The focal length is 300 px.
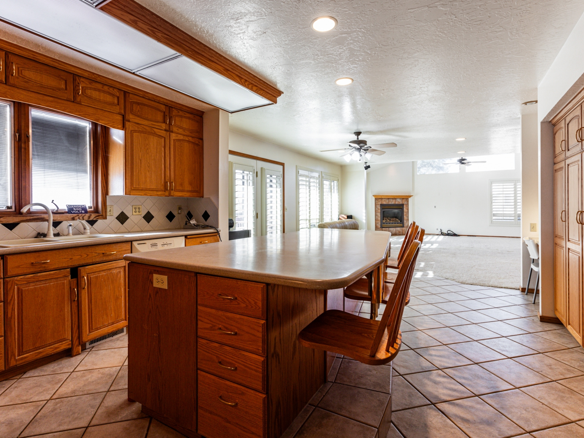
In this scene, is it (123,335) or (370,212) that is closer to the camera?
(123,335)

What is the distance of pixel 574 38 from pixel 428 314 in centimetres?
248

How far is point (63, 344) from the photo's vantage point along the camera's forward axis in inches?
87.4

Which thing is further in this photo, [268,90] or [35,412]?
[268,90]

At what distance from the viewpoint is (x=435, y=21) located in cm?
195

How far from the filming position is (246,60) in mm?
2487

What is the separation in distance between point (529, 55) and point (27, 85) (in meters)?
3.82

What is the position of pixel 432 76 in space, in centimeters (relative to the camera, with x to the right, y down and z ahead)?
(131, -132, 279)

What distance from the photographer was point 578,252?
89.5 inches

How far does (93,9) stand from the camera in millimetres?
1655

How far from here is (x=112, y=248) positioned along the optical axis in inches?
98.9

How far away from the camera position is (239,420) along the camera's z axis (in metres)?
1.26

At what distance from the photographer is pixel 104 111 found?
2.72m

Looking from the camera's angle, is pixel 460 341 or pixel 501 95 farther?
pixel 501 95

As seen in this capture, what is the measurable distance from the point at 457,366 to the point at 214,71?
281 centimetres

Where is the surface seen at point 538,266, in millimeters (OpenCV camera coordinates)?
(2671, 512, 3241)

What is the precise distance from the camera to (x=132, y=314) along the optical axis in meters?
1.59

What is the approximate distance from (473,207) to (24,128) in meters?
10.9

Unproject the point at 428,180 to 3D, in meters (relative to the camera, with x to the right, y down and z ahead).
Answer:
(4.71, -1.33, 10.37)

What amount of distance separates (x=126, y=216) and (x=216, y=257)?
222cm

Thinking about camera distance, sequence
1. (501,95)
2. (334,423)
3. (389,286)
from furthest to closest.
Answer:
1. (501,95)
2. (389,286)
3. (334,423)

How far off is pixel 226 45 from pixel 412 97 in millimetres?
2135

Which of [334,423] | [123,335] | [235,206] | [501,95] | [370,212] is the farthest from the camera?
[370,212]
